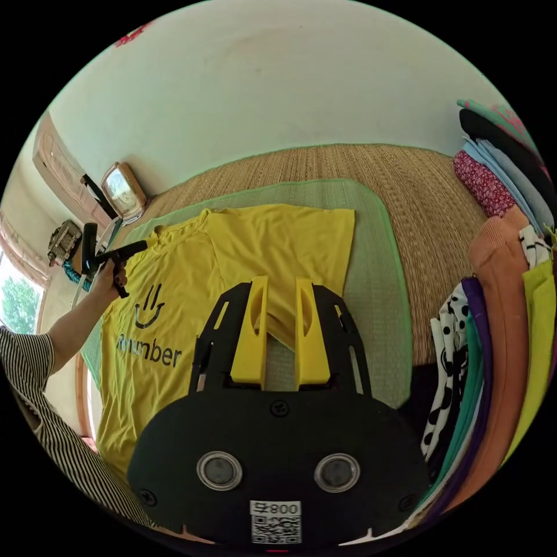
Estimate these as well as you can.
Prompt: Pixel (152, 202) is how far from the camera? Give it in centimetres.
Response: I'd say 64.3 cm.

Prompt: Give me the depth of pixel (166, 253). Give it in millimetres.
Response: The camera is 375 mm from pixel (166, 253).

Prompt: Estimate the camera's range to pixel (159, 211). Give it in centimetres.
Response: 54.7 cm or so.

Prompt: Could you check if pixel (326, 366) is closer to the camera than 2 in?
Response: No

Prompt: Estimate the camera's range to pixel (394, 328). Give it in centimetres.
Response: 17.6 cm from the camera.

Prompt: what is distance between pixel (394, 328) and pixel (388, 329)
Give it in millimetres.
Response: About 9 mm, straight-line.

